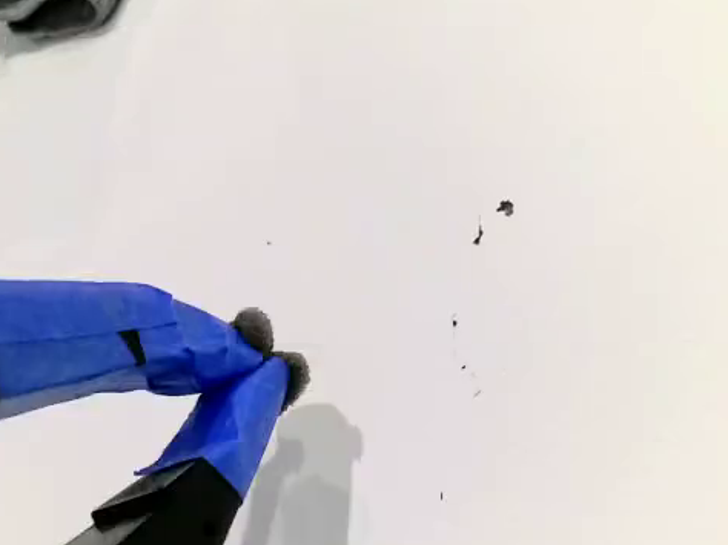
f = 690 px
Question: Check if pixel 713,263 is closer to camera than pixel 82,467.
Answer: yes

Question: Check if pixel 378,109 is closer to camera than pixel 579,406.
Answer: no

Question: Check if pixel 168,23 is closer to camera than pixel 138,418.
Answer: no

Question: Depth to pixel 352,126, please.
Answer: 19.1 centimetres

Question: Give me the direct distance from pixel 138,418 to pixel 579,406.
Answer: 11.7 centimetres

